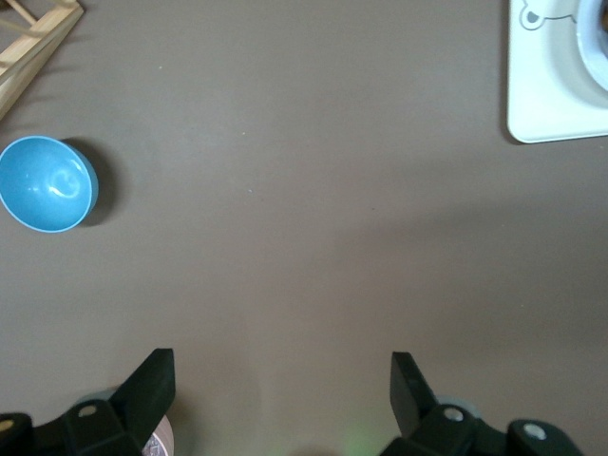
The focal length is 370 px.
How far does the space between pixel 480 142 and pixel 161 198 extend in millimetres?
492

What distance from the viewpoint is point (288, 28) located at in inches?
20.25

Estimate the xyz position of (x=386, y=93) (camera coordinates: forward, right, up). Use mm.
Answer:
(533, 115, 202)

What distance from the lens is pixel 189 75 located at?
20.81 inches

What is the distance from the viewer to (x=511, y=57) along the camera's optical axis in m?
0.519

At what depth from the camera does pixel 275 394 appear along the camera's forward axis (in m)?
0.644

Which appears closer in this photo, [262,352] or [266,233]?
[266,233]

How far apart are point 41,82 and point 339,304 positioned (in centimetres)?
55.9

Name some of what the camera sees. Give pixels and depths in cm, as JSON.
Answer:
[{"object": "blue bowl", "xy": [45, 183], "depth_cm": 54.7}]

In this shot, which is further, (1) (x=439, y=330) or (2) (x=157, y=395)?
(1) (x=439, y=330)

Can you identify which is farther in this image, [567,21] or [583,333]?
[583,333]

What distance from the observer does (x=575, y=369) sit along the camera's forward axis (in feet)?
2.063

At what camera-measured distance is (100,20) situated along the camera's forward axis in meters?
0.513

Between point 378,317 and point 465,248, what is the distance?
178 mm

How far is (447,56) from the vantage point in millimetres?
522

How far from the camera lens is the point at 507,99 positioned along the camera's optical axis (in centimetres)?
53.3

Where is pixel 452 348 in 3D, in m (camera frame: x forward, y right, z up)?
(0.622, 0.247, -0.197)

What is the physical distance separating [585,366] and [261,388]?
0.560m
